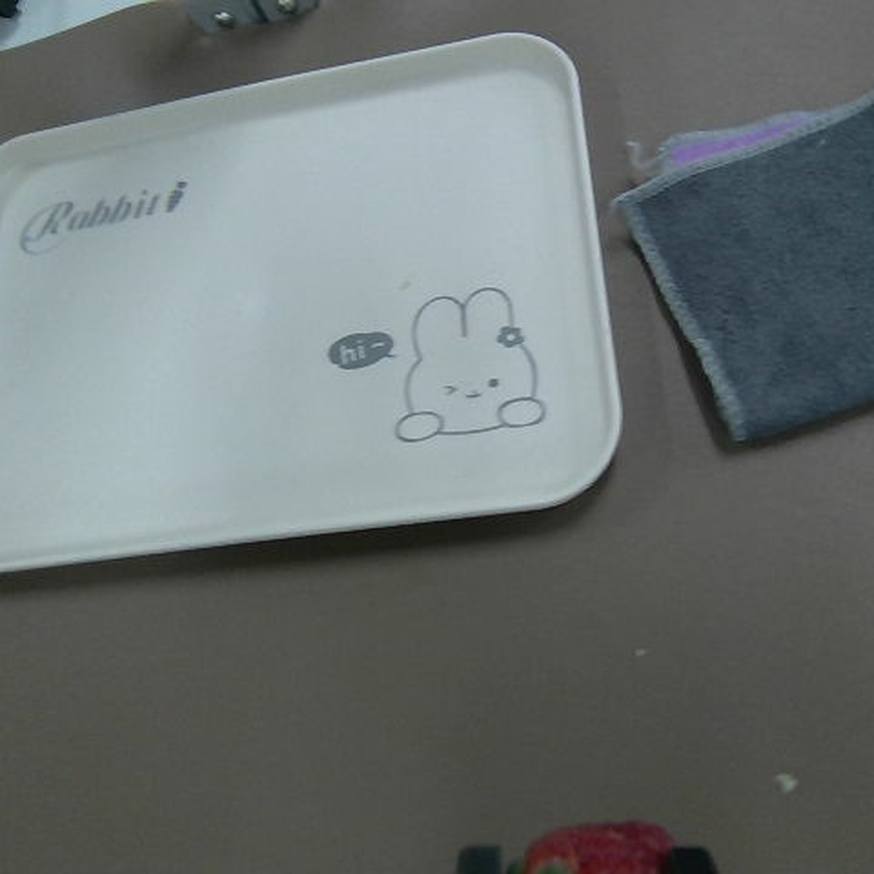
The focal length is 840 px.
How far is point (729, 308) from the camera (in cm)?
31.2
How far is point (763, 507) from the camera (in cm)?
29.5
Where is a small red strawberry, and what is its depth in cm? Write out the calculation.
Position in the image: (612, 847)
Edge pixels: (530, 847), (670, 847)
Size in pixels = 670 - 530 = 140 px
True size: about 2.7 cm
Distance = focal length * true size / size in pixels = 840 * 2.7 / 140 = 16.2 cm
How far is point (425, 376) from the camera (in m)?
0.34
